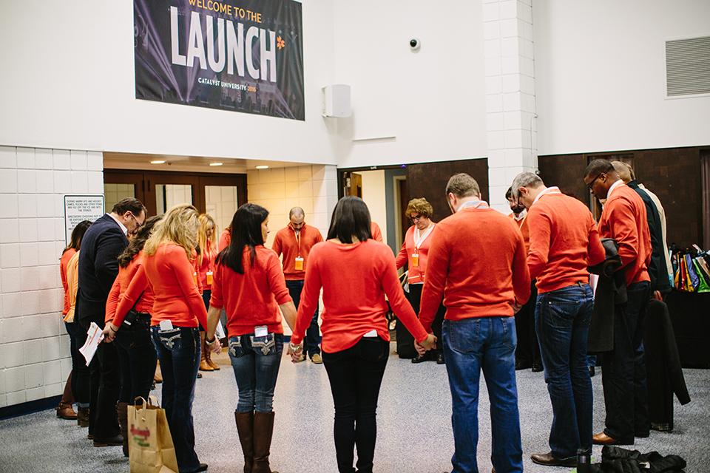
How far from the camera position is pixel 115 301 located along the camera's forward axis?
15.7 ft

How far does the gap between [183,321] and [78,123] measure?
3006 mm

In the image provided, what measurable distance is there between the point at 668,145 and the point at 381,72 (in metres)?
3.46

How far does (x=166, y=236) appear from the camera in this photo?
4391 mm

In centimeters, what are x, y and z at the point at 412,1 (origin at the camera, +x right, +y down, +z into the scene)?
(69, -284, 890)

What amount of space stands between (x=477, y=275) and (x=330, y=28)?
630 centimetres

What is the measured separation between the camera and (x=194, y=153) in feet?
24.7

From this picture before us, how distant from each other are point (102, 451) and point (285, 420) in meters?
1.33

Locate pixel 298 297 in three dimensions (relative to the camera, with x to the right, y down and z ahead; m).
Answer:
(-0.62, 0.67, 8.10)

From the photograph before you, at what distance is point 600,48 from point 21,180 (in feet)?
19.6

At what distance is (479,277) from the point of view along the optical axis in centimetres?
379

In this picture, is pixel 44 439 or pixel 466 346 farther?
pixel 44 439

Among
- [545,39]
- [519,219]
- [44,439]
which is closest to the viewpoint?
[44,439]

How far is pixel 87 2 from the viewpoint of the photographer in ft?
21.6

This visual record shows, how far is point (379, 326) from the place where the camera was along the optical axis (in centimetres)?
385

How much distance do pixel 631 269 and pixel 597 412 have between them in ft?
4.39

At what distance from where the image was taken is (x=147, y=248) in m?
4.37

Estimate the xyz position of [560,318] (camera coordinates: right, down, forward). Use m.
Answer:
(1.18, 0.47, 4.21)

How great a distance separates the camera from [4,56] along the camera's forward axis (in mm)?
6008

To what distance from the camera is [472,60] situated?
28.1ft

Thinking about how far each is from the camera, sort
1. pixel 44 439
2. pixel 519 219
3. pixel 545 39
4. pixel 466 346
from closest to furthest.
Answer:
pixel 466 346 < pixel 44 439 < pixel 519 219 < pixel 545 39

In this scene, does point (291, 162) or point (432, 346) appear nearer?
point (432, 346)

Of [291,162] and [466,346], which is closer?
[466,346]
